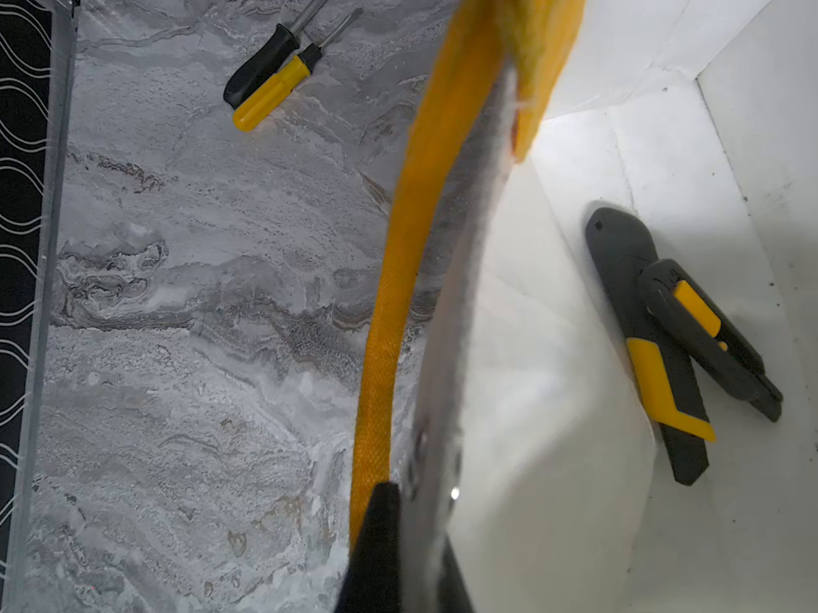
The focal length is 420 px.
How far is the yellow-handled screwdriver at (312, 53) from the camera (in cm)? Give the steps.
True span ~ 14.0 cm
Edges: (236, 126), (360, 8)
Span in the image = sqrt((360 - 236)**2 + (126 - 8)**2) = 171 px
Depth = focal length * true span / span in the image = 420 * 14.0 / 171 = 34.4 cm
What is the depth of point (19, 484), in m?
0.34
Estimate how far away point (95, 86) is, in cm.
40.4
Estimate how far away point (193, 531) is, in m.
0.30
